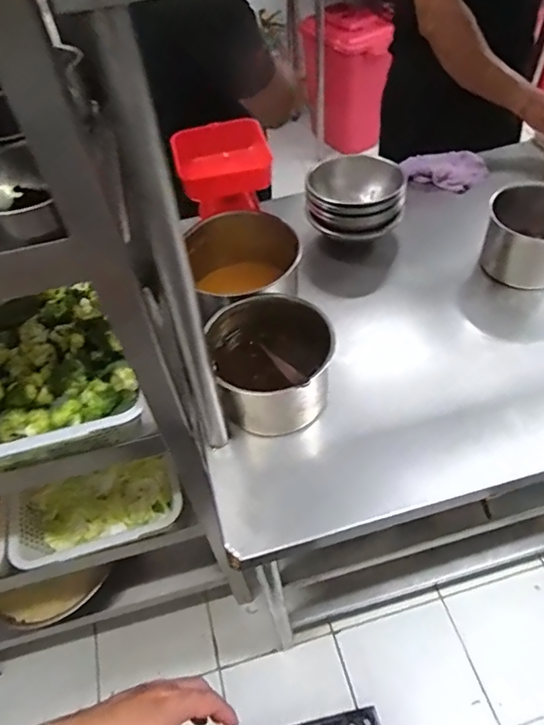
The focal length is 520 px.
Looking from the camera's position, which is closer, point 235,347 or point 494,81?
point 235,347

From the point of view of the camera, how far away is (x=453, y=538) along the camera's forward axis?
0.967 metres

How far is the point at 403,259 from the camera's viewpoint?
93.3 cm

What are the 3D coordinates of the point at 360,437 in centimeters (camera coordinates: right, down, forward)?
(12.6, 10.7, 73.8)

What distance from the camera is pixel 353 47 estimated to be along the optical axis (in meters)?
2.227

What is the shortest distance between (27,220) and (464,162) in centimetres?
91.2

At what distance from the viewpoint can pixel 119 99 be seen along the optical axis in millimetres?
411

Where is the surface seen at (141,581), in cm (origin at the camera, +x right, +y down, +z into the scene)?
(-31.6, 52.9, 125.0)

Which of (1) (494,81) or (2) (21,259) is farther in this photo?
(1) (494,81)

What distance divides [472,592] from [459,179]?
1043mm

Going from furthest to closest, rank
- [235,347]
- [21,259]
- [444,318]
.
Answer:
[444,318]
[235,347]
[21,259]

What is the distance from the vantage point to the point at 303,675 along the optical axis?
4.179 feet

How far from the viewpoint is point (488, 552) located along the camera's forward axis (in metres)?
1.249

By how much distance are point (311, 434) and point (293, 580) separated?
35.1 centimetres

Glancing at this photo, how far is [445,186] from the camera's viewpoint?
105.6cm

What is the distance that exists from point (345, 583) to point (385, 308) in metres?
0.670

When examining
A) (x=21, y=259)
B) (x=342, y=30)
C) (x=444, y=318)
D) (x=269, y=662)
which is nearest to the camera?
(x=21, y=259)

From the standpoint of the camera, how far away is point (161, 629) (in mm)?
1370

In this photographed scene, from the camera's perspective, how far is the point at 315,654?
1.296 m

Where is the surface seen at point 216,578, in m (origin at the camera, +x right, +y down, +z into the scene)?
(-0.130, 0.508, 1.214)

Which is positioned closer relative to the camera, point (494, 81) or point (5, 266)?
point (5, 266)

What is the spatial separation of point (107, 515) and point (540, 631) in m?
1.122

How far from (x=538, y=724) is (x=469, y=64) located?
145.6cm
